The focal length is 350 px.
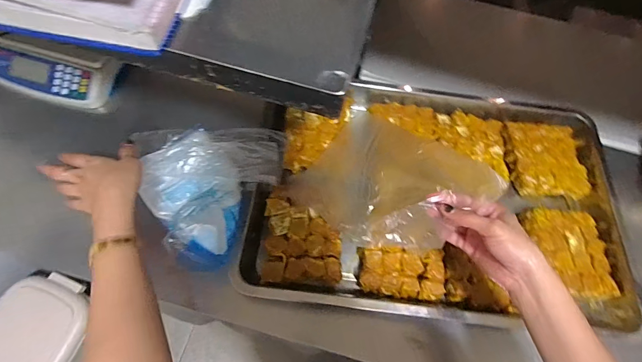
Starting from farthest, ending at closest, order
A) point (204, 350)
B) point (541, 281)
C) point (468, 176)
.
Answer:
1. point (204, 350)
2. point (468, 176)
3. point (541, 281)

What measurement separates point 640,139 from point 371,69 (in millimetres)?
547

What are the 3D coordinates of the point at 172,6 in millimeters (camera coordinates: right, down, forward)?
(-133, -156, 309)

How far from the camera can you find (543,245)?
533mm

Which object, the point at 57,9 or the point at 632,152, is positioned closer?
the point at 57,9

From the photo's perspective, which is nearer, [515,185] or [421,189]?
[421,189]

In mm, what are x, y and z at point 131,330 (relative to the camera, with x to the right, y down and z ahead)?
(-172, 136, 319)

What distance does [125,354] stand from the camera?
0.984 feet

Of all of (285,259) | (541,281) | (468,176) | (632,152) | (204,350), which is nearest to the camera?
(541,281)

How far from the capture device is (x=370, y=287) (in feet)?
1.626

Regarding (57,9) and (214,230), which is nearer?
(57,9)

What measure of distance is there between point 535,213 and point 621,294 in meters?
0.153

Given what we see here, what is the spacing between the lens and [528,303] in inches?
13.84

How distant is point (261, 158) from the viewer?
52.9 cm

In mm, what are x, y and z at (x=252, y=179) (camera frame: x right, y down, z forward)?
(-102, -3, 519)

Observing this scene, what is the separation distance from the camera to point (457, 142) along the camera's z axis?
23.57 inches

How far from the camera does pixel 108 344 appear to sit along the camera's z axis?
29.9 centimetres

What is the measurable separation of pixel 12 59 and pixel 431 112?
71.5 centimetres

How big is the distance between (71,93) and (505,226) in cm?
68.8

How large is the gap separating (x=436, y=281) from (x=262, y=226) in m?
0.271

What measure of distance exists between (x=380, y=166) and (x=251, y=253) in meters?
0.222

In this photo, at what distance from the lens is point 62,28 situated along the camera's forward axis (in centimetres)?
29.2

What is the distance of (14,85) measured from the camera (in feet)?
1.993
